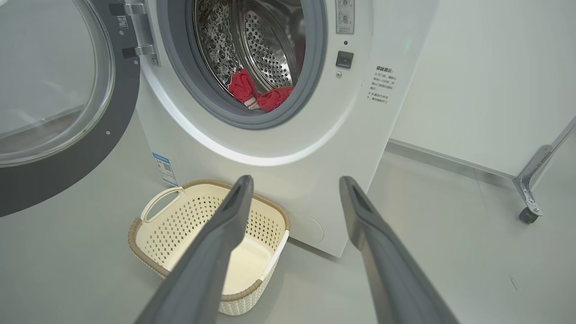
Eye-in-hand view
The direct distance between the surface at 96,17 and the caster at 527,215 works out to 1203 mm.
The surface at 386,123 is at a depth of 303 mm.
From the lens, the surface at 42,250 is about 472 mm away.
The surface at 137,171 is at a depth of 708 mm.
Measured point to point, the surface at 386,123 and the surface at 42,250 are 756 mm apart.
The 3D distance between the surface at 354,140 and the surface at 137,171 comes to 696 mm.
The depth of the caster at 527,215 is 684 mm.
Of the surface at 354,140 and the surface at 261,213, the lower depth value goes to the surface at 354,140.
